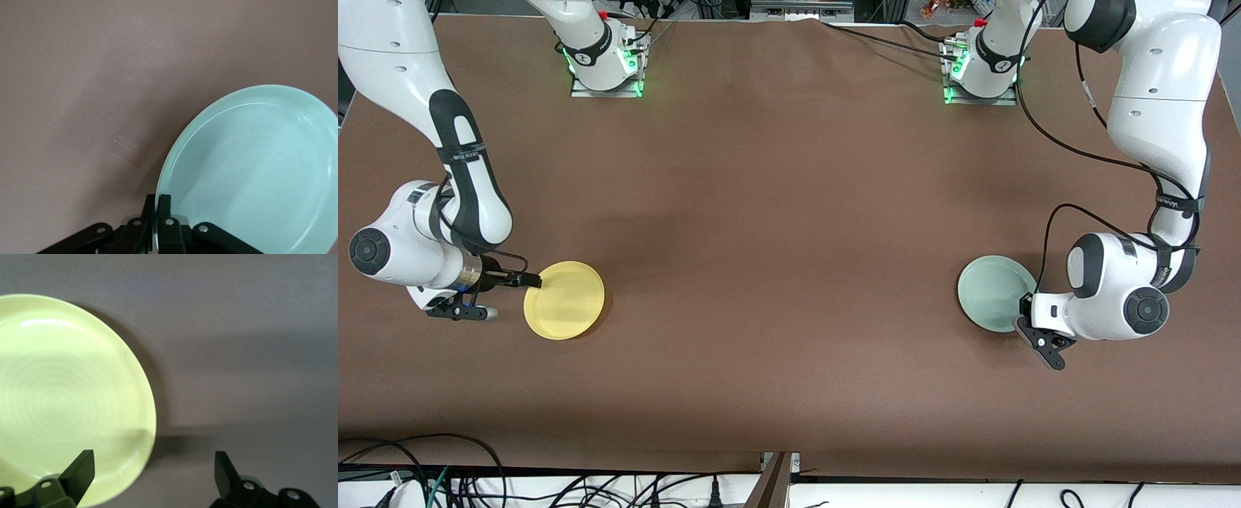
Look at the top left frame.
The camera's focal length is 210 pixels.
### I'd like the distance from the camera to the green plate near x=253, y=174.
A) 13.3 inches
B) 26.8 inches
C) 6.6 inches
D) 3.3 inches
C

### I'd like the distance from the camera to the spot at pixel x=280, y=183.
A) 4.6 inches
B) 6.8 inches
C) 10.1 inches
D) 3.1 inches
B

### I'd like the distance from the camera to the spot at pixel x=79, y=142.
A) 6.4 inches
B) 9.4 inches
A

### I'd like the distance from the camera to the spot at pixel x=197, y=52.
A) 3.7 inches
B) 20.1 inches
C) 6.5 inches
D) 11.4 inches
C

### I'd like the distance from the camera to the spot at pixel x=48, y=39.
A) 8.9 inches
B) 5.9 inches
B

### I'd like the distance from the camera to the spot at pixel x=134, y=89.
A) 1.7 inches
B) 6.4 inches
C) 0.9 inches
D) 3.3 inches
B

